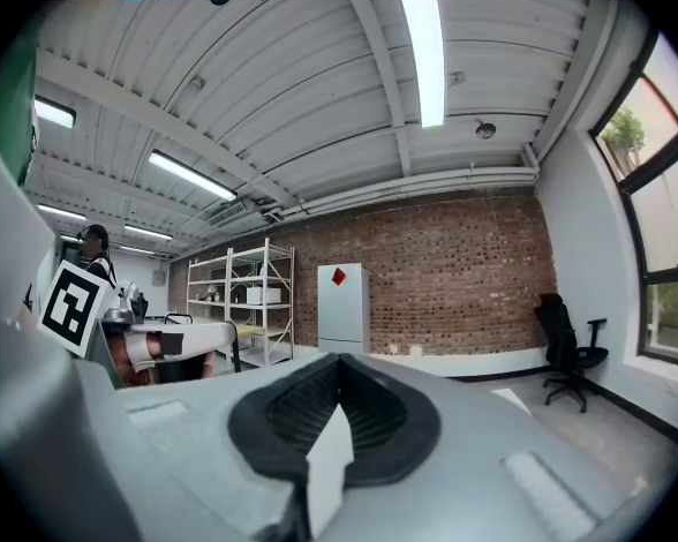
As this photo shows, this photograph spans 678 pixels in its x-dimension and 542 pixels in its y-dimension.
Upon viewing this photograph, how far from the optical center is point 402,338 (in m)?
2.061

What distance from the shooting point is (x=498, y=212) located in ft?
5.551

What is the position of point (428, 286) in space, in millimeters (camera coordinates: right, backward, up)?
(1112, -2014, -197)

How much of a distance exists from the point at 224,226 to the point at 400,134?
3.371m

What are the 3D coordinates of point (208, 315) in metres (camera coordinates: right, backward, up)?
(-3.217, -3.636, -1.103)

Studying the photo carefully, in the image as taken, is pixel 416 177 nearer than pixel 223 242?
Yes

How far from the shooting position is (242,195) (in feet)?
8.555

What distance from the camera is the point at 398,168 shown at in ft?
6.966

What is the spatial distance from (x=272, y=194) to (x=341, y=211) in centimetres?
109.5

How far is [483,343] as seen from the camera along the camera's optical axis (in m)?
1.639

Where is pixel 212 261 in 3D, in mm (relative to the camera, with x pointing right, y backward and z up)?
(-2395, -2878, 177)

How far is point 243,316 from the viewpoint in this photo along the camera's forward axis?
312.3 centimetres

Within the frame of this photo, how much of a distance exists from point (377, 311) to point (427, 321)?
643 mm

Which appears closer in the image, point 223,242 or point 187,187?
point 187,187

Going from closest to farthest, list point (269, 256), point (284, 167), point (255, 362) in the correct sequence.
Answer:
point (284, 167) → point (255, 362) → point (269, 256)

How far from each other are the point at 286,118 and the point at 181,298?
596.0cm

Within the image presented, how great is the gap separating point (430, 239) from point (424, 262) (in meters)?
0.313

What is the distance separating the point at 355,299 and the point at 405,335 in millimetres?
895

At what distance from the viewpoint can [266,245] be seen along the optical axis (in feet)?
7.594

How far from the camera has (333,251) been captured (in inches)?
102.76

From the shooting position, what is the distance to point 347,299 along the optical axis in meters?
1.805

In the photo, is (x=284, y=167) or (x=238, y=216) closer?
(x=284, y=167)

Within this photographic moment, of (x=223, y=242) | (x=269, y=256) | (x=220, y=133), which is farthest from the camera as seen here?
(x=223, y=242)
